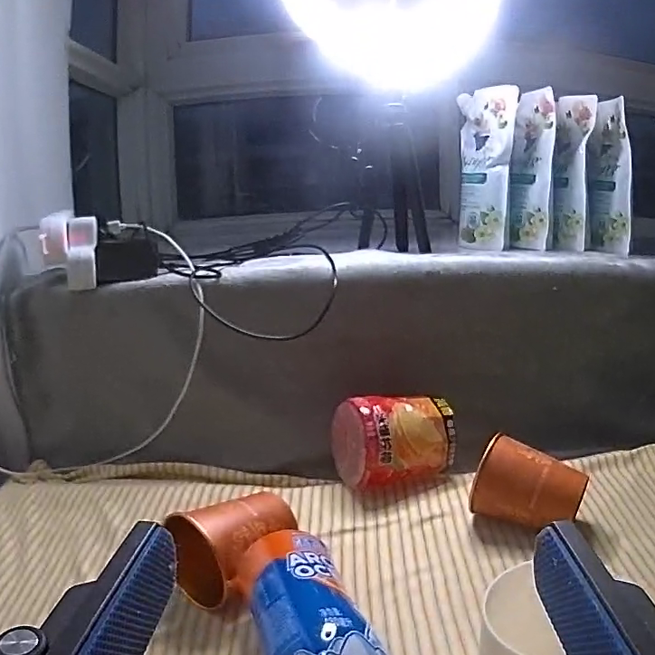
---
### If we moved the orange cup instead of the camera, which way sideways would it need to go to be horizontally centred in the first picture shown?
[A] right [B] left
[B] left

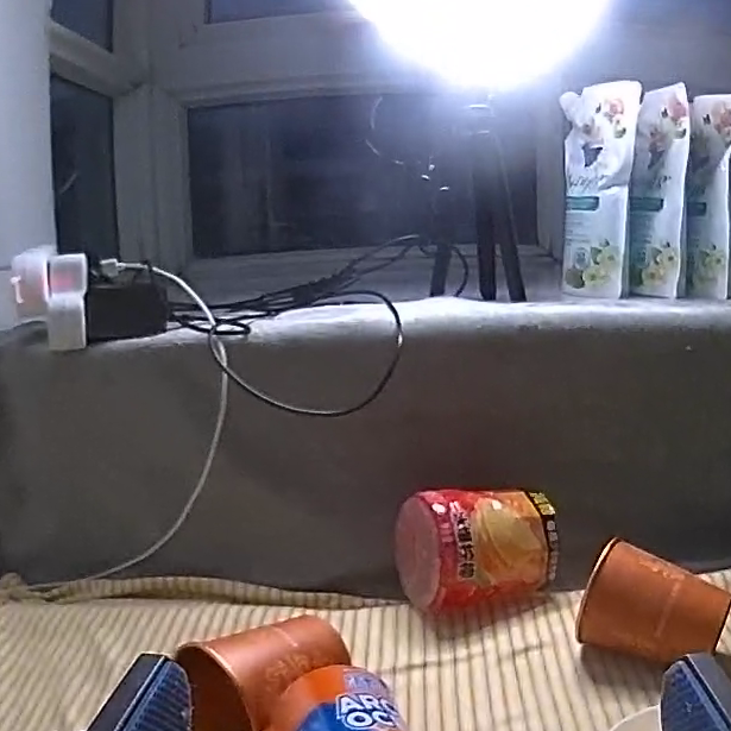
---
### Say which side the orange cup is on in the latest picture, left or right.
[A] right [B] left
[A] right

